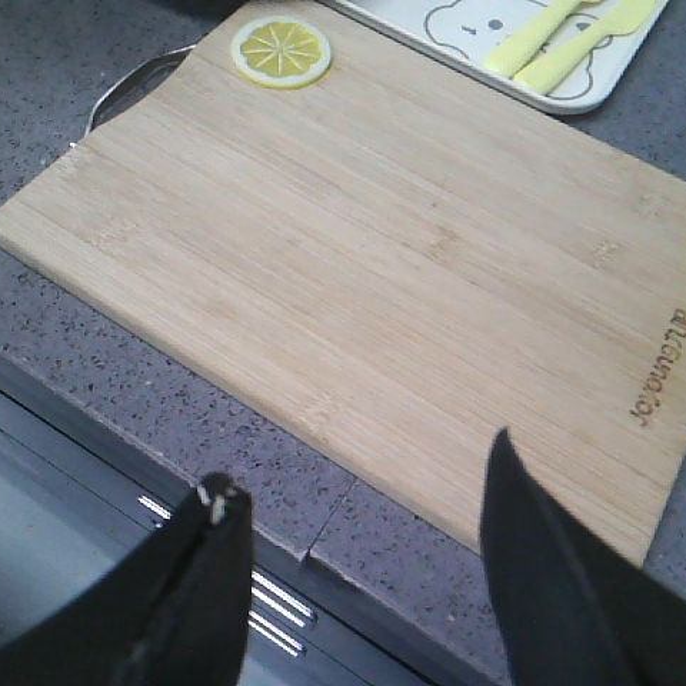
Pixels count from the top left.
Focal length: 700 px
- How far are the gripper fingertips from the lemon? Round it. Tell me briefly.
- The fingertips are 35 cm from the lemon.
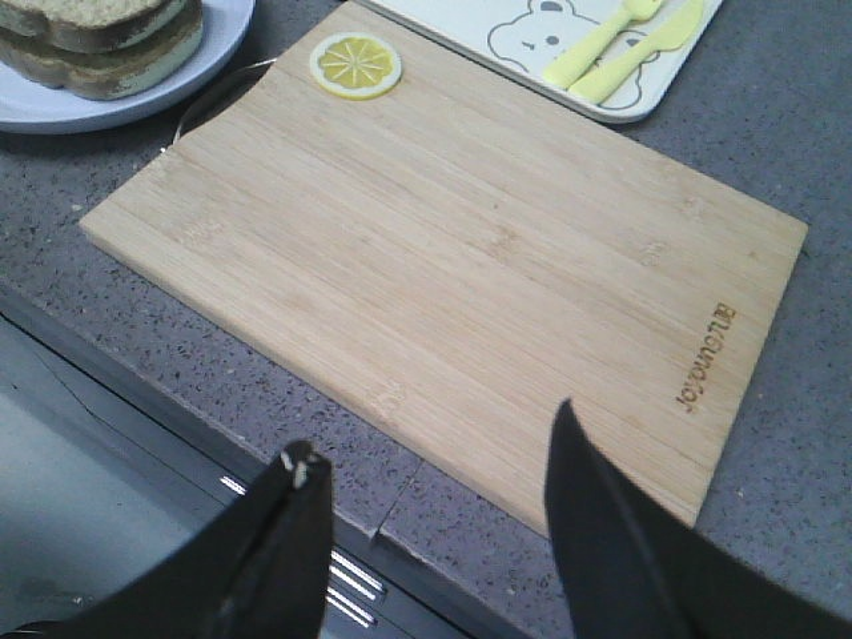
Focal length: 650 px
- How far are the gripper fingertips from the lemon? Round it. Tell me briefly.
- The fingertips are 35 cm from the lemon.
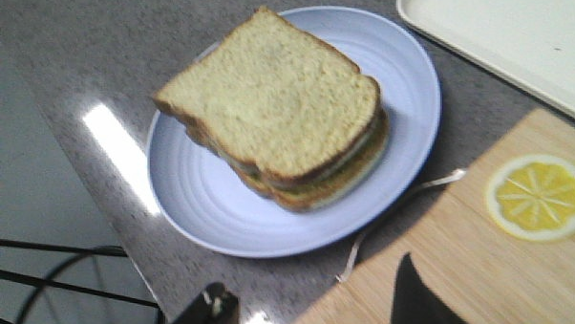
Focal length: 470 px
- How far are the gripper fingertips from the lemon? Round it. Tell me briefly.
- The fingertips are 21 cm from the lemon.
